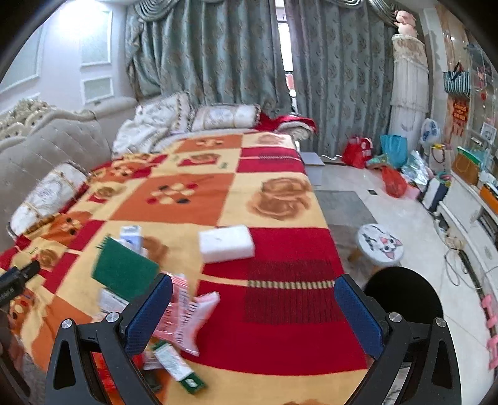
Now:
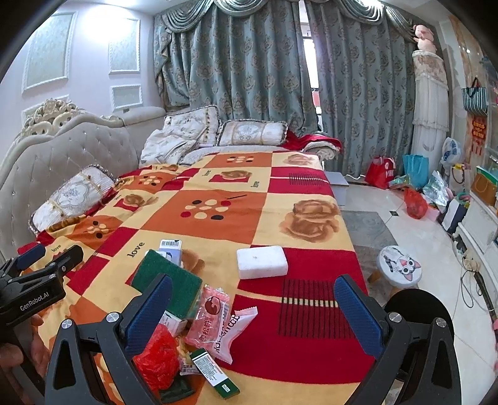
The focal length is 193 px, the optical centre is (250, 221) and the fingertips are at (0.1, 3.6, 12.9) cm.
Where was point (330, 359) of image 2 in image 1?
[304, 347]
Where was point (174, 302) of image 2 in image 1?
[130, 290]
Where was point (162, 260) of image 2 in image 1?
[120, 248]
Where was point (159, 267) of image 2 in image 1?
[116, 255]
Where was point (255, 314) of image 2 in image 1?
[217, 300]
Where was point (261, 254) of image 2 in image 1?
[225, 235]
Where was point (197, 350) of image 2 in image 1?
[159, 342]
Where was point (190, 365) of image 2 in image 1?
[154, 358]
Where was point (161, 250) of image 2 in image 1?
[121, 238]
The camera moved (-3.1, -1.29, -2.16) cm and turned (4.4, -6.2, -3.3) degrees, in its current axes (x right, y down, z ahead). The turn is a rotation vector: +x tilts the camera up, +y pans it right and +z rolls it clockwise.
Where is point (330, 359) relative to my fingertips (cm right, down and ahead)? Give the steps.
Match in image 1: (304, 347)
Lens distortion: too large to triangulate
Estimated depth ≈ 19.9 cm
Right of the camera ≈ 11.0 cm
Down from the camera ≈ 19.0 cm
From the fingertips = (right, down, depth) − fingertips = (11.0, 19.0, 19.9) − (0.1, 3.6, 12.9) = (10.9, 15.4, 7.0) cm
Between the fingers? no
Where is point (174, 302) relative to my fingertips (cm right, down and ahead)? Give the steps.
Match in image 1: (130, 290)
Lens distortion: too large to triangulate
Estimated depth ≈ 23.8 cm
Right of the camera ≈ -10.7 cm
Down from the camera ≈ 11.4 cm
From the fingertips = (right, down, depth) − fingertips = (-10.7, 11.4, 23.8) − (0.1, 3.6, 12.9) = (-10.8, 7.8, 10.9) cm
Between the fingers? no
